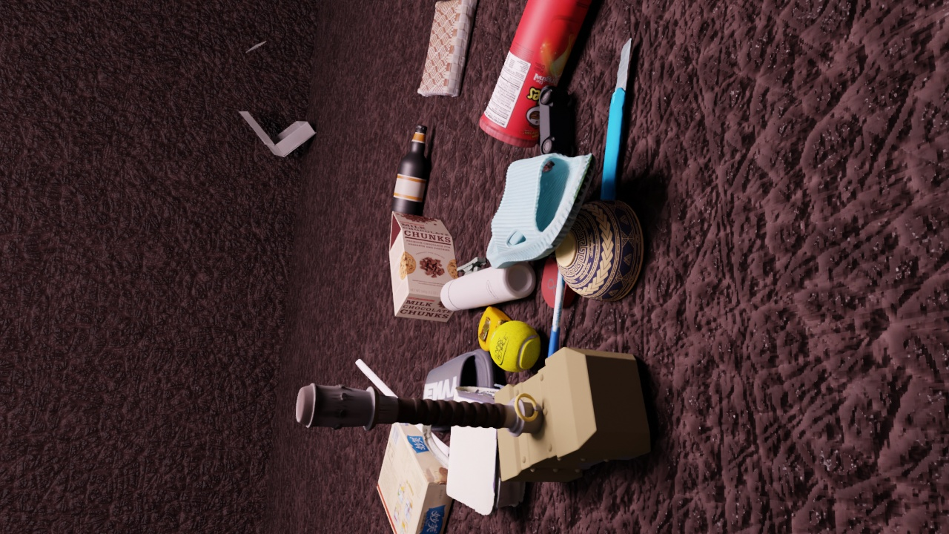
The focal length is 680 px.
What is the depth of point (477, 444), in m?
0.880
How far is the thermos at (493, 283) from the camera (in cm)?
100.1
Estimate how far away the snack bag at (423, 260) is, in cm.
119.8
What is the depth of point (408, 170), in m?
1.343
